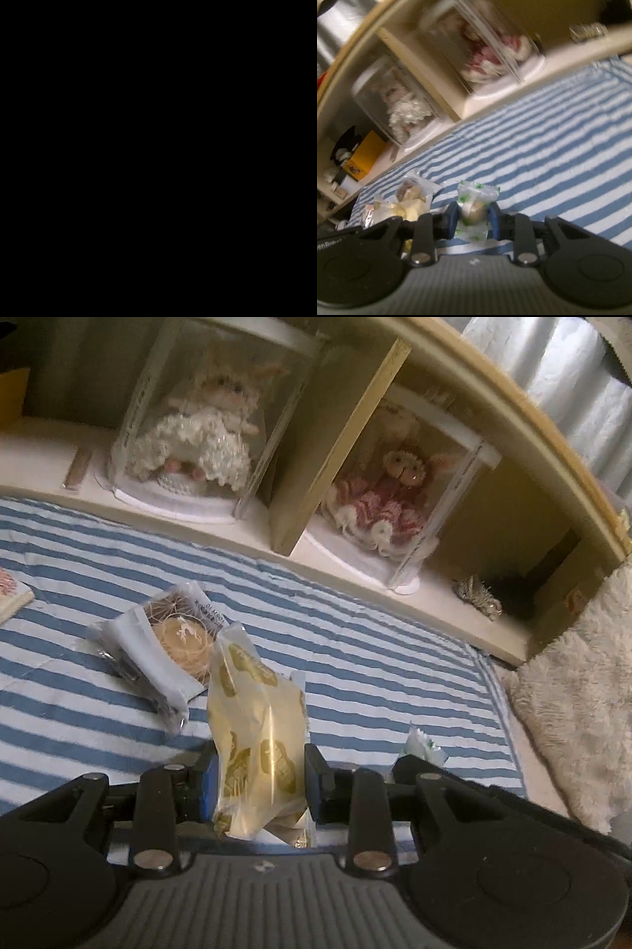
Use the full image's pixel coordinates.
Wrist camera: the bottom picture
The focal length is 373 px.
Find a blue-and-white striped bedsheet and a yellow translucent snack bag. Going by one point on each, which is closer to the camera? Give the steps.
Blue-and-white striped bedsheet: pixel (14, 700), depth: about 18.2 cm
Yellow translucent snack bag: pixel (256, 730), depth: about 12.9 cm
Depths: 12.9 < 18.2
Closer to the camera: yellow translucent snack bag
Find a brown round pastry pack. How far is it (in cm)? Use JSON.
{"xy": [164, 650], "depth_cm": 21.9}
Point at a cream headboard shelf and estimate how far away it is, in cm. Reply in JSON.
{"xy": [214, 520], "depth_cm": 35.7}
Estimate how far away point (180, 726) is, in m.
0.220
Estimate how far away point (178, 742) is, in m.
0.219
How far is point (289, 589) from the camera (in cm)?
34.9
